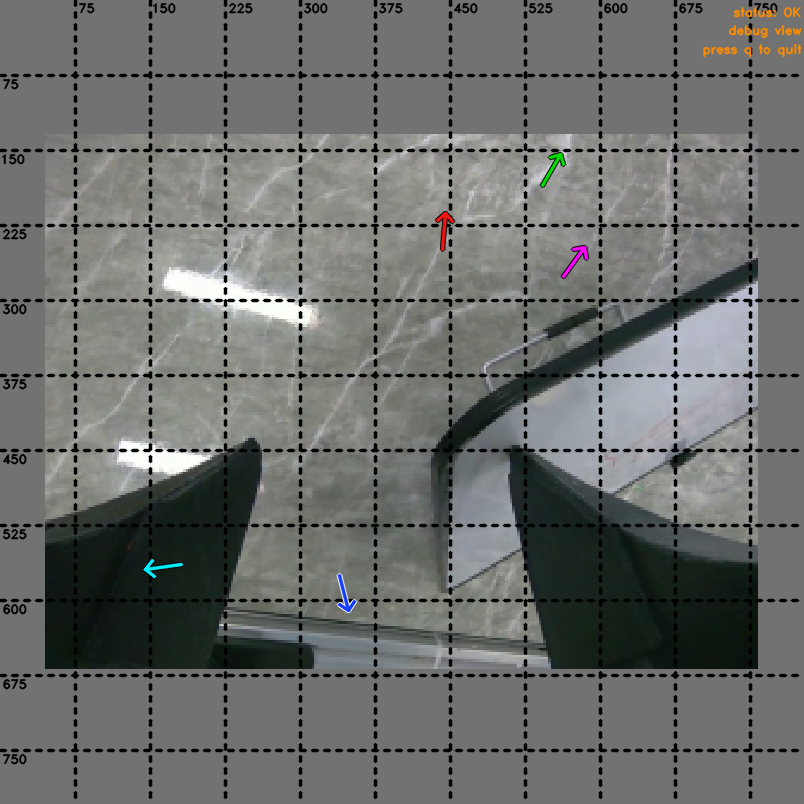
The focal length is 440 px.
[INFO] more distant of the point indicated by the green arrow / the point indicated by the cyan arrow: the point indicated by the green arrow
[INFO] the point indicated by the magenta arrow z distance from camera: 40 centimeters
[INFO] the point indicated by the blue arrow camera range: 37 centimeters
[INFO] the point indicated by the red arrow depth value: 36 centimeters
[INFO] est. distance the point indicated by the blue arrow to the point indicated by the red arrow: 34 centimeters
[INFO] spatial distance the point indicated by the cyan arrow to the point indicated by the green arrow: 44 centimeters
